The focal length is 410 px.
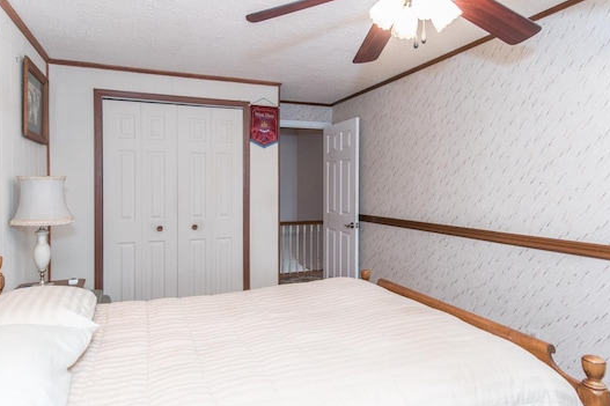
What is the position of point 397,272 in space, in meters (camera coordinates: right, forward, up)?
(0.87, 3.79, -0.66)

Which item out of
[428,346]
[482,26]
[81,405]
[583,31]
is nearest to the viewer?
[81,405]

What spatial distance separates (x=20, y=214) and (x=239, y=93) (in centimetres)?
225

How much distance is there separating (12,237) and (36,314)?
1.33 m

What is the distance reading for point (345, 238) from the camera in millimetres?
4383

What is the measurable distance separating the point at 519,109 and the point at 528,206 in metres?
0.62

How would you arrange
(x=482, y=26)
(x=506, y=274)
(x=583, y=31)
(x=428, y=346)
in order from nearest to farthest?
(x=428, y=346) → (x=482, y=26) → (x=583, y=31) → (x=506, y=274)

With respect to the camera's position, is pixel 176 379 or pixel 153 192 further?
pixel 153 192

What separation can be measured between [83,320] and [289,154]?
6.42 m

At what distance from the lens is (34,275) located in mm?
2925

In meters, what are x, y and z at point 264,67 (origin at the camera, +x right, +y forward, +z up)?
(-0.35, 3.55, 1.16)

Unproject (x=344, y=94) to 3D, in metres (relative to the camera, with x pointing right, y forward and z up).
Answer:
(0.43, 4.47, 1.18)

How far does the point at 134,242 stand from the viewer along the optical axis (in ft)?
12.0

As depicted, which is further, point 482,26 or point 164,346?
point 482,26

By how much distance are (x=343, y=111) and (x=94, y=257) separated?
304 centimetres

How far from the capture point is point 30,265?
285 centimetres

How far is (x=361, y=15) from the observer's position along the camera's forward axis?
2.47 meters

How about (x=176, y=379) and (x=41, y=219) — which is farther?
(x=41, y=219)

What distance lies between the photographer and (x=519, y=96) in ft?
8.48

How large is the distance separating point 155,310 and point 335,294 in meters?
0.92

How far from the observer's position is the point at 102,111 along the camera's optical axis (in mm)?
3566

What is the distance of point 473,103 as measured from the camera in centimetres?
293

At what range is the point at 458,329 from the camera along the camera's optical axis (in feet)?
5.33
